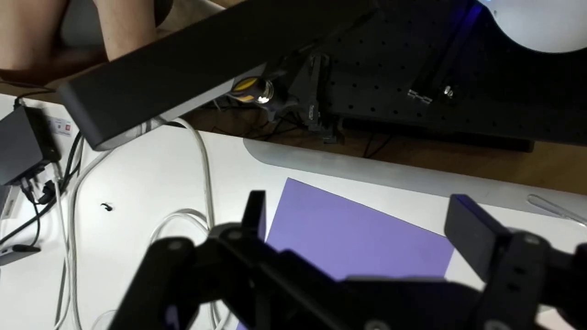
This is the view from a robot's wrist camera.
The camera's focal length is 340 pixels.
camera-to-spot at <517, 237> distance ... 11.7 cm
viewer distance to the spot at <471, 88> ... 44.7 cm
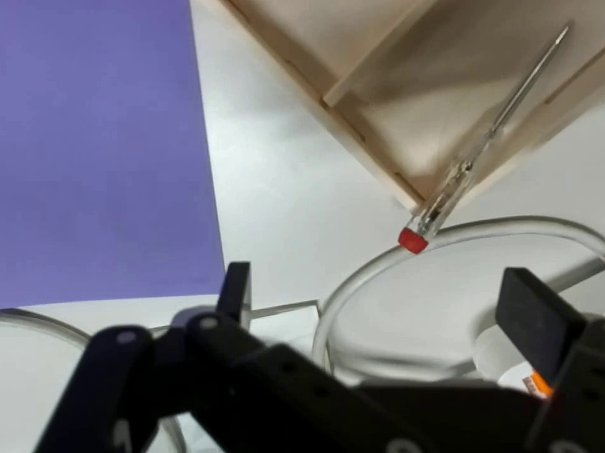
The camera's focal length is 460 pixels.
camera-to-spot at <122, 342> distance ... 10.3 cm
viewer distance to the spot at <49, 287> ... 30.2 cm
